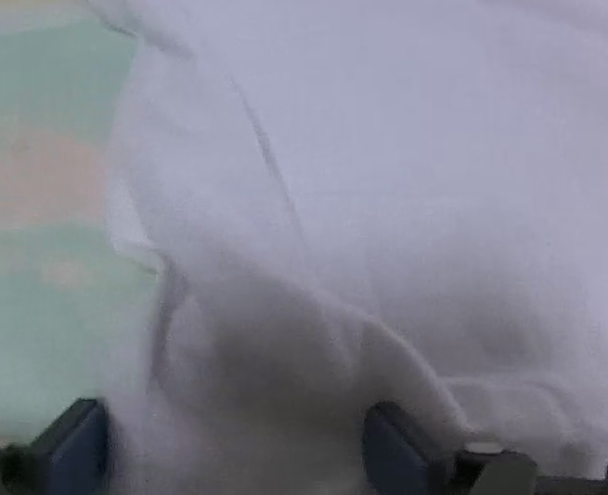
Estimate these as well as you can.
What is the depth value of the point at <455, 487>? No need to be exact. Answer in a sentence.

Seen from the camera, the point at <455, 487> lies at a depth of 11 cm.

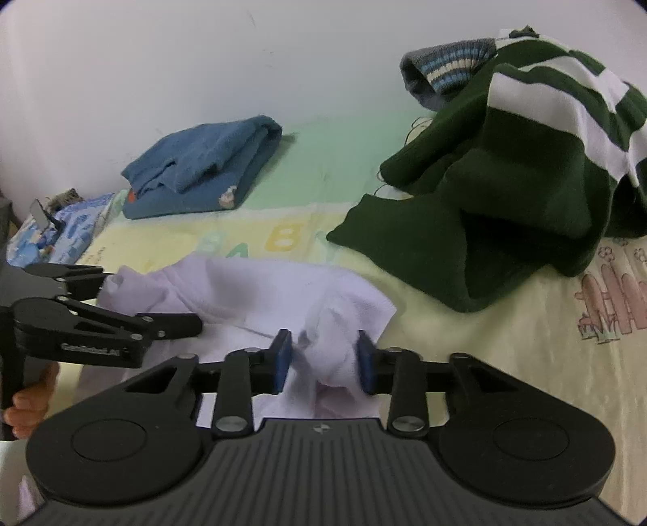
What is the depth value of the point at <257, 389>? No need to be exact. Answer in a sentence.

Seen from the camera, the point at <257, 389> lies at a depth of 9 cm.

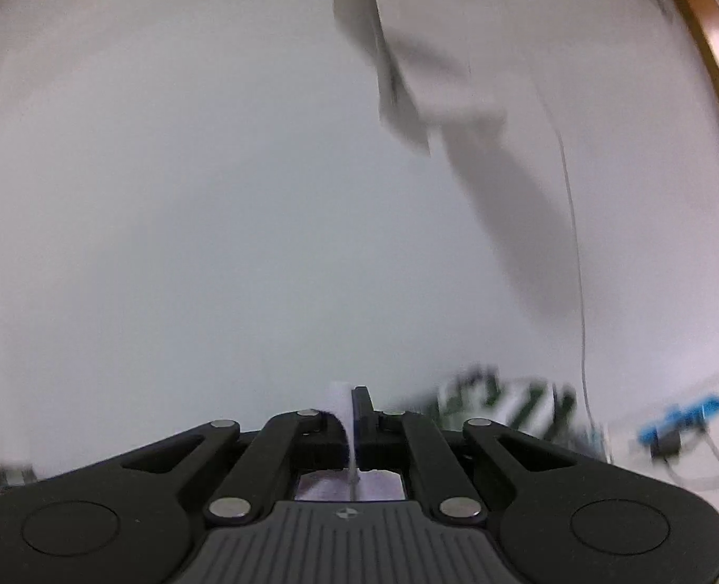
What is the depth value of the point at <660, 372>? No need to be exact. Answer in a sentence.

Seen from the camera, the point at <660, 372> lies at a depth of 77 cm.

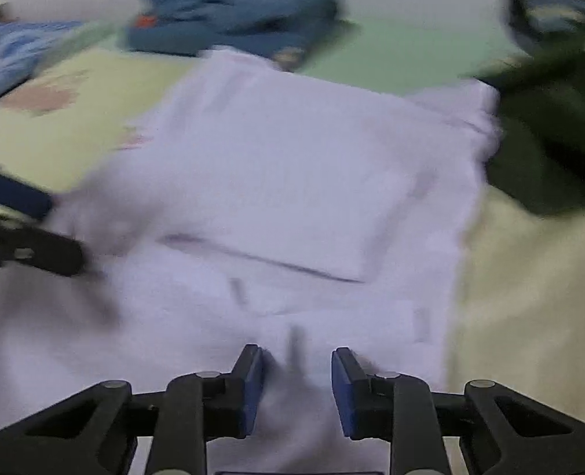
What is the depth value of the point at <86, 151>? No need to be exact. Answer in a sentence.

Seen from the camera, the point at <86, 151> lies at a depth of 31 cm.

